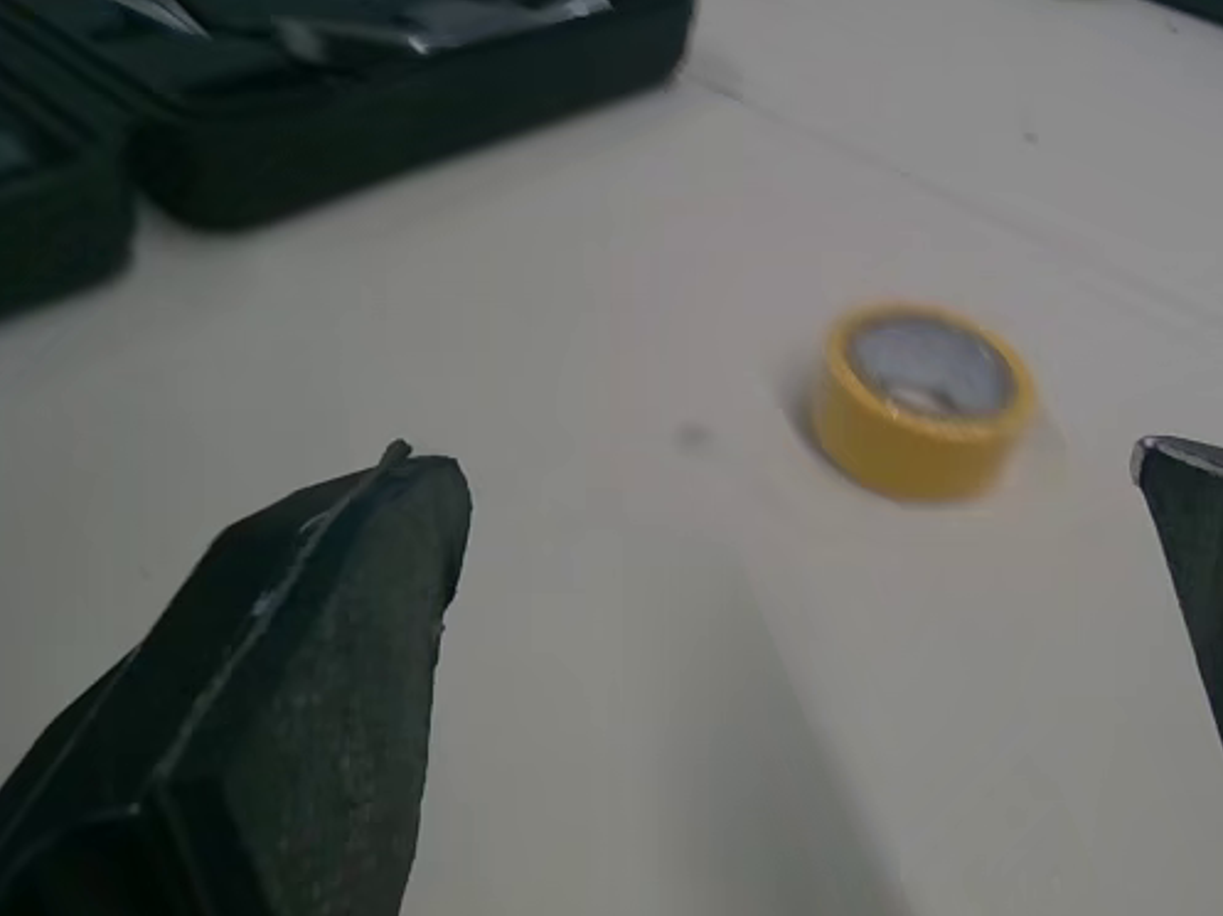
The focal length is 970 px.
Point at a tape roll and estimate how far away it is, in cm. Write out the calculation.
Pixel: (926, 400)
Endpoints: (822, 371), (1020, 438)
Apparent span = √((1020 - 822)² + (438 - 371)²) = 209 px
Real span ≈ 4.1 cm
Depth = focal length · real span / apparent span = 970 · 4.1 / 209 = 19.0 cm
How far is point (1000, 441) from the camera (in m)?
0.191
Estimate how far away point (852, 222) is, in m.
0.281
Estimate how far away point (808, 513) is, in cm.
18.5
